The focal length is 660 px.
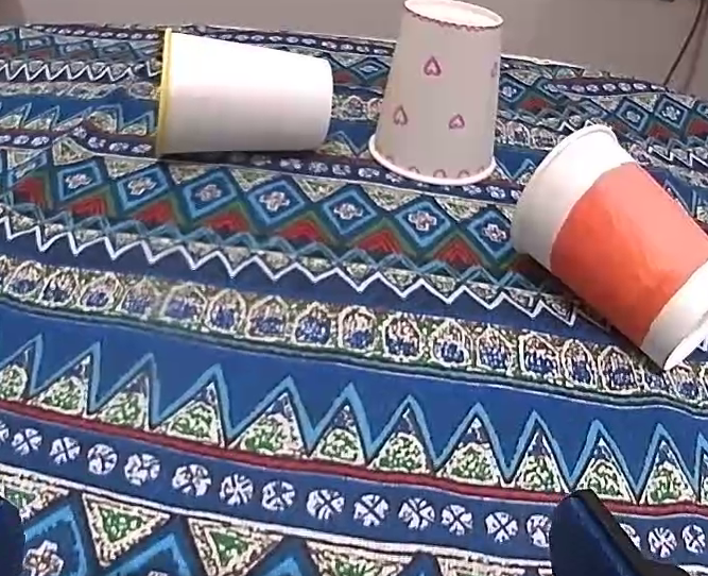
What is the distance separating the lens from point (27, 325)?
24.3 centimetres

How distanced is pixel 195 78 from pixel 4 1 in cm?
98.5

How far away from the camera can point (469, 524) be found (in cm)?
19.7

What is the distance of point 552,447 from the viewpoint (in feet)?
0.738

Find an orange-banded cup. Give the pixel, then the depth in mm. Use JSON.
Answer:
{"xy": [633, 247], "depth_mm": 244}

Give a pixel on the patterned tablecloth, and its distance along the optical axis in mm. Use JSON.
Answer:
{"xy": [280, 395], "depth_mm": 231}

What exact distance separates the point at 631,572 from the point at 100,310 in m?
0.226

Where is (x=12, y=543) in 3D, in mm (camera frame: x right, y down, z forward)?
(-60, 45, 98)

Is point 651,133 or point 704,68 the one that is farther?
point 704,68

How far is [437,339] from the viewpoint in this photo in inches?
10.35

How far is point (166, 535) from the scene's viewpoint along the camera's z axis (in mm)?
182

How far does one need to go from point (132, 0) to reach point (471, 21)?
0.893 metres

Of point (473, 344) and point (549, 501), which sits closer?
point (549, 501)

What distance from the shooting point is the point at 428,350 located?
10.15 inches

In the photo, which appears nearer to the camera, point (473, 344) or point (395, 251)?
point (473, 344)

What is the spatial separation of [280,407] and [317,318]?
5.0 cm

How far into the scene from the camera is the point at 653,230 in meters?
0.242

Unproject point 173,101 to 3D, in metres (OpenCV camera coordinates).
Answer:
(-0.089, -0.094, 0.310)

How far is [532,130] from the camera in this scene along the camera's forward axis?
427 millimetres
